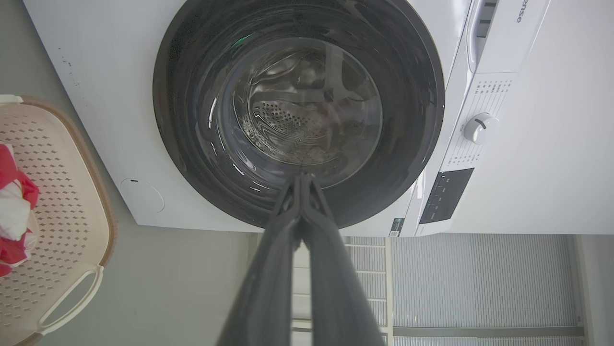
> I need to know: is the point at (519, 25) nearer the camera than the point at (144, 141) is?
Yes
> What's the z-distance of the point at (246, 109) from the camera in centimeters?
48.8 cm
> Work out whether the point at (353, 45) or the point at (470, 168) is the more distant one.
The point at (470, 168)
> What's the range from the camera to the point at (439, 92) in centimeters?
36.5 cm
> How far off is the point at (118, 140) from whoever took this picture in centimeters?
48.9 cm
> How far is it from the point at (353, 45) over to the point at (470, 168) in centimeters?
36.6 cm
